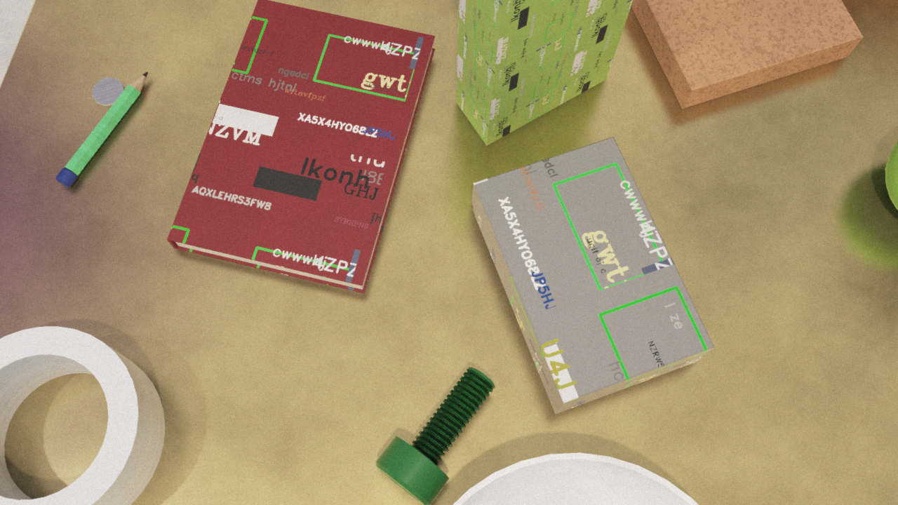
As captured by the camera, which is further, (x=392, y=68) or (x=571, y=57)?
(x=392, y=68)

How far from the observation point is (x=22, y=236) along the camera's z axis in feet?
1.79

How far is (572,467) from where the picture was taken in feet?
1.49

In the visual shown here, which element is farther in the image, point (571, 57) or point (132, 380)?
point (571, 57)

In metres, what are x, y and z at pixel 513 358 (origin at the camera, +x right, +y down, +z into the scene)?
(0.039, 0.064, 0.522)

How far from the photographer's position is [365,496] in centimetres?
49.4

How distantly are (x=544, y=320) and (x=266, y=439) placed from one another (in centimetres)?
17.4

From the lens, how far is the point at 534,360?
0.52 metres

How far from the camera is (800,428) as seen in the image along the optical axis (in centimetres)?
50.9

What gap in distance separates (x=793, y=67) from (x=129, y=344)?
459 mm

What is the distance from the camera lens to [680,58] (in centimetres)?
56.5

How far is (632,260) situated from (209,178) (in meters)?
0.26

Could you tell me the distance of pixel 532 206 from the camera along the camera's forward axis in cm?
51.5

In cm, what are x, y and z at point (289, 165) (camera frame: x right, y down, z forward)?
(-10.0, -5.5, 54.6)

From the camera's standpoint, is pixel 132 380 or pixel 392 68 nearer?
pixel 132 380

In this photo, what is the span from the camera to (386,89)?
56.5 centimetres

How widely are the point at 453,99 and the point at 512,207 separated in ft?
0.35
